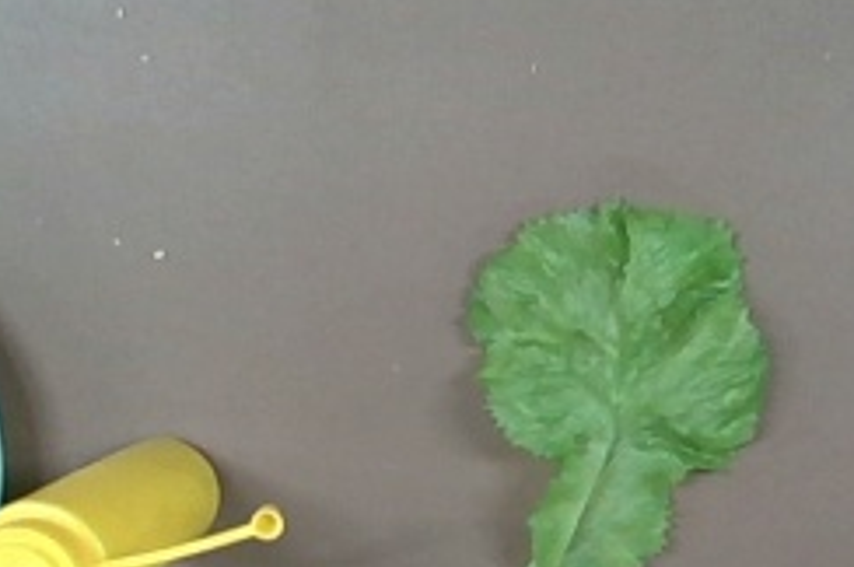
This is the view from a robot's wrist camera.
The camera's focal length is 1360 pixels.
the lettuce leaf at (617,376) breadth (inches): 4.3
